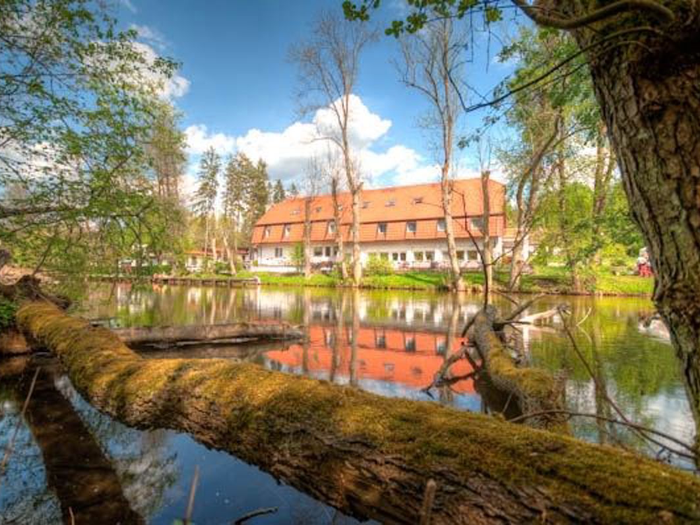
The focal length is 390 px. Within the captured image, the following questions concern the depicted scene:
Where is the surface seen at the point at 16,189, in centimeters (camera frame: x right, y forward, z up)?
(-454, 516, 99)

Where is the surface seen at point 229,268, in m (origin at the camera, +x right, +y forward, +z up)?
(-12.97, 41.46, -0.67)

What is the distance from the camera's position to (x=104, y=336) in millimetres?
4330

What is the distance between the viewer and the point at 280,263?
43415 millimetres

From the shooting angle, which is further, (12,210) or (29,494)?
(12,210)

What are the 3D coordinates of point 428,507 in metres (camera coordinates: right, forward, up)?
(0.15, 0.78, -0.48)

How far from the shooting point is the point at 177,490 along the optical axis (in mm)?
2803

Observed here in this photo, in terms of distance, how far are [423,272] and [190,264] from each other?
94.7 ft

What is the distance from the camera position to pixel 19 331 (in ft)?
21.9

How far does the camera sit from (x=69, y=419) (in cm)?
386

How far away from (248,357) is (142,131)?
427 cm

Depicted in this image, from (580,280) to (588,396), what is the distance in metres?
19.9

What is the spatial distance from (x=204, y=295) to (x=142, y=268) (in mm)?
16169

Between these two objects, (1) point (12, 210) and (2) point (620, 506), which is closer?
(2) point (620, 506)

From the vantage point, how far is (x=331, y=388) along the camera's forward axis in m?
2.21

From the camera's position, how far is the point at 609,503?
123cm

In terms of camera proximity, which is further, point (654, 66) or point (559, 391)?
point (559, 391)

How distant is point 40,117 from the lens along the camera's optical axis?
497 cm

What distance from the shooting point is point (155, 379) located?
2.84 m

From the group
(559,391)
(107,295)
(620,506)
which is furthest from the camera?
(107,295)

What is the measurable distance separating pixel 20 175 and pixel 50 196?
0.41m

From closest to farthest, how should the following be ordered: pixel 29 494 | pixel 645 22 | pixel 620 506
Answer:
pixel 620 506
pixel 645 22
pixel 29 494

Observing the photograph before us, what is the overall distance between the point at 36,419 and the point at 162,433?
1346mm
